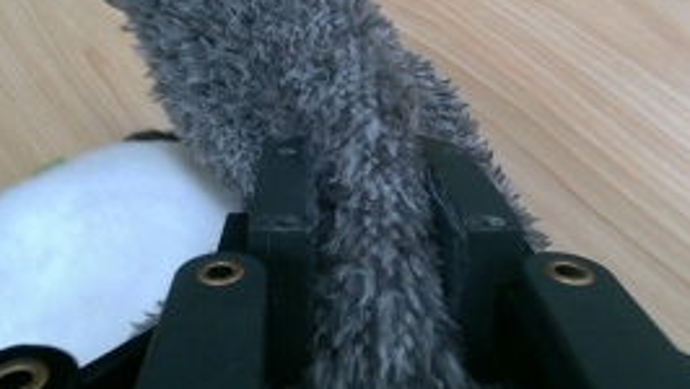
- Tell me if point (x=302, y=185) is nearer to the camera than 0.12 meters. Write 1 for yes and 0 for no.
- 1
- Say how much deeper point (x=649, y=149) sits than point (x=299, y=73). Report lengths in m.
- 0.163 meters
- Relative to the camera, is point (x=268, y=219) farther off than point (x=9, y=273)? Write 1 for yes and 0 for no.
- 0
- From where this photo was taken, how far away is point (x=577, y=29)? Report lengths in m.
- 0.288 meters
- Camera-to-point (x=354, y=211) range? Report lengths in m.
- 0.083 meters
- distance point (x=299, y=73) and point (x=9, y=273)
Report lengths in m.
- 0.091 meters
